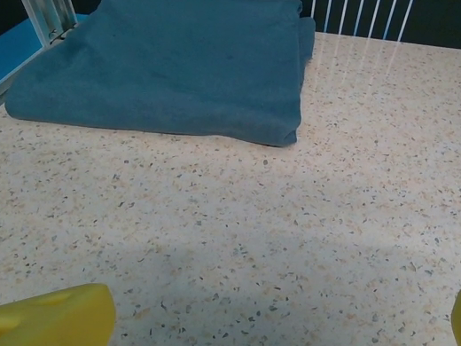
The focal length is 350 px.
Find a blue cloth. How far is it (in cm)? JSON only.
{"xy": [162, 63], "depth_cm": 29.7}
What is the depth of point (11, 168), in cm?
23.3
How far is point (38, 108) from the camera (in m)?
0.251
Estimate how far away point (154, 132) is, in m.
0.266
